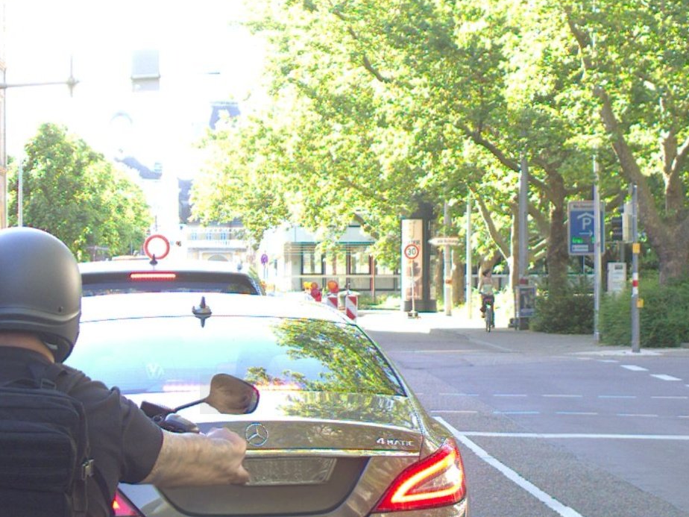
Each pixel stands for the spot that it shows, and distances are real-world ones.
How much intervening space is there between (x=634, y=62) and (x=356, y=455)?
5070 centimetres

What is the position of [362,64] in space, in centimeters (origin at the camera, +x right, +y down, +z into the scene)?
(53, -571, 7602)

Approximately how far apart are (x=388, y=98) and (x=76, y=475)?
71.1m

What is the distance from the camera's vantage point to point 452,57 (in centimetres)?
7073

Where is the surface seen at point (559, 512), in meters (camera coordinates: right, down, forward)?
(1.39, 1.63, 16.54)

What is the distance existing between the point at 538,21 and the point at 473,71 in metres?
11.6

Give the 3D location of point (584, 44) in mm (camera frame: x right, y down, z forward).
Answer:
(5213, -4619, 55963)

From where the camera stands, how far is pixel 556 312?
73845 mm

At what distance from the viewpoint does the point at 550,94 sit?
59350 millimetres

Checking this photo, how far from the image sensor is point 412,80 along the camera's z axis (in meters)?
76.9

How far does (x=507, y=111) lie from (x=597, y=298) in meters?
5.97

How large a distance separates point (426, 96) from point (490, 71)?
6.06 m

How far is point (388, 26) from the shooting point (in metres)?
75.7

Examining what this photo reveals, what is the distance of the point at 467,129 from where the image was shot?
7830 centimetres

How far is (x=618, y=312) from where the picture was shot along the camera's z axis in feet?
201

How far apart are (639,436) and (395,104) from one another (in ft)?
168

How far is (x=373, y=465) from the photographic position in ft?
28.8

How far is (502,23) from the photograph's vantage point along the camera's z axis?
60.9 metres
